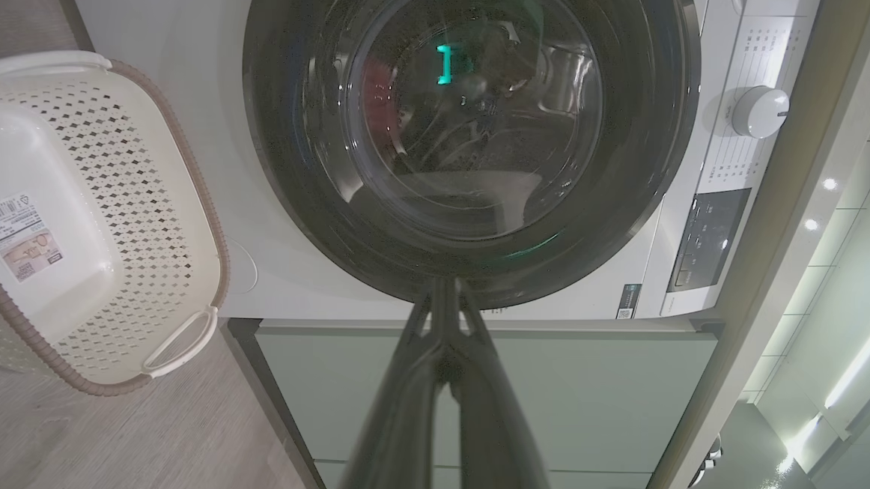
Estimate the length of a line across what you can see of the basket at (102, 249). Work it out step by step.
Actual size ≈ 31.2 cm
Endpoints: (102, 58), (102, 395)
Size in the image = 395 − 58 = 337 px
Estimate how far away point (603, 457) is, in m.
0.74
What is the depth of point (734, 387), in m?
0.59
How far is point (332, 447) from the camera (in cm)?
81.9
